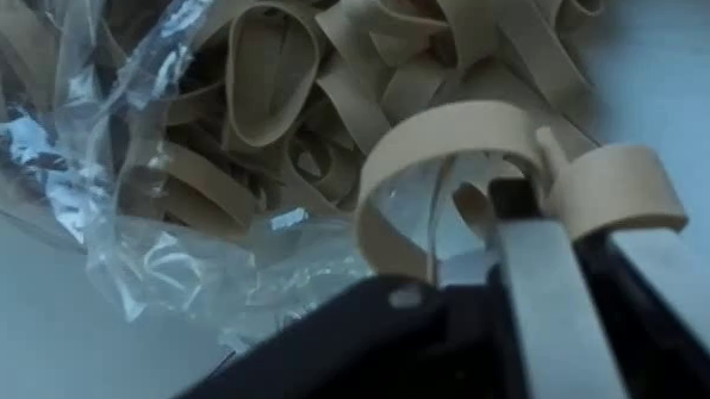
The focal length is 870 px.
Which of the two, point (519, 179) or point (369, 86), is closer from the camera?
point (519, 179)

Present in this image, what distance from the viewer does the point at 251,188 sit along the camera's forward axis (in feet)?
1.117

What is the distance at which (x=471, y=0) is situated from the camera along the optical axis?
0.754ft

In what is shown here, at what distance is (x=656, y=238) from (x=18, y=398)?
72.1cm

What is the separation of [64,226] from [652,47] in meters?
0.179

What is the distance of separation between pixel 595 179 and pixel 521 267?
3.0cm

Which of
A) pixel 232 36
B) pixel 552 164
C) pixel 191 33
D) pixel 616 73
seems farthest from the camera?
pixel 232 36

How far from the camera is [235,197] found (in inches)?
13.04

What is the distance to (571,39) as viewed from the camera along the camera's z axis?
0.250 m

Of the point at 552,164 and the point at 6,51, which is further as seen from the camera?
the point at 6,51

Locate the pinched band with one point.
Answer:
(496, 126)

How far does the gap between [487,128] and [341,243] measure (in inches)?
5.82

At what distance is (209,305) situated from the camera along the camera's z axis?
0.255 m

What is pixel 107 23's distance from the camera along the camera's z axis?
27.8 centimetres

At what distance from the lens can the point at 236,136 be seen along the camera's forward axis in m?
0.302

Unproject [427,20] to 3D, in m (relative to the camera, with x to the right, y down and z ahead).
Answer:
(0.020, -0.049, 0.233)

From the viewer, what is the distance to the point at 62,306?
738mm

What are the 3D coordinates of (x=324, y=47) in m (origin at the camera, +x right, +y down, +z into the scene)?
(-0.009, -0.047, 0.266)
